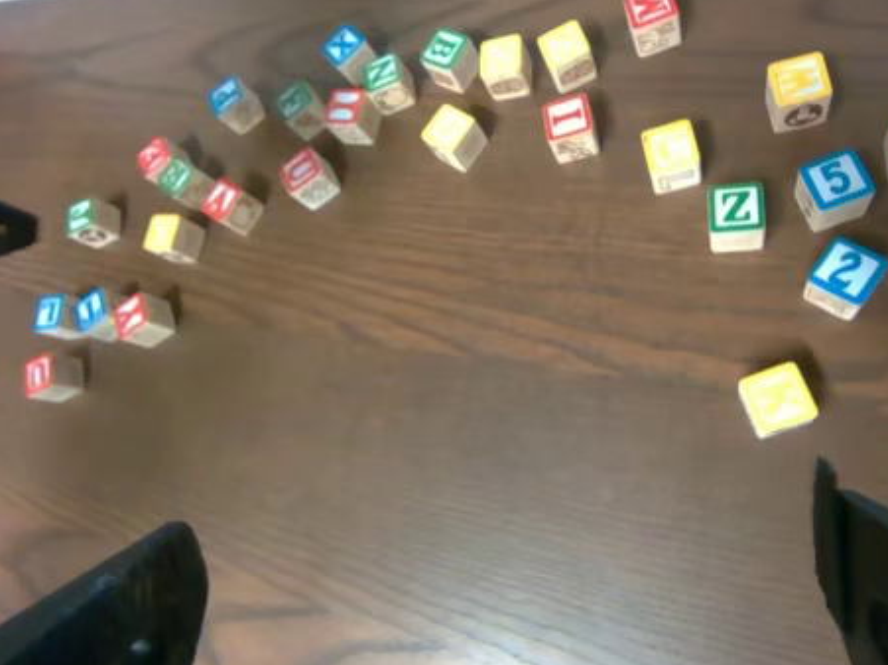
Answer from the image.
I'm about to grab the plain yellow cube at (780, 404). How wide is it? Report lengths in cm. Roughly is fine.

About 3 cm across.

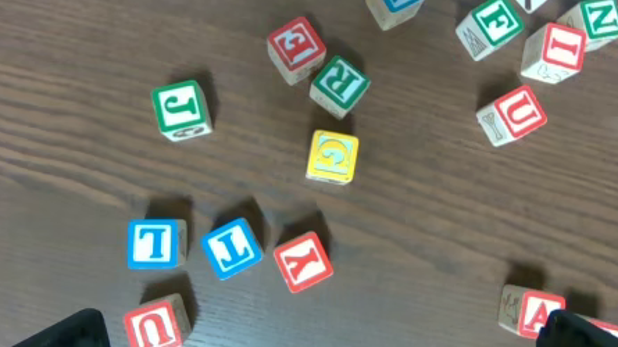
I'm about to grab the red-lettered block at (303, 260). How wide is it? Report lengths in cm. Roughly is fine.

About 3 cm across.

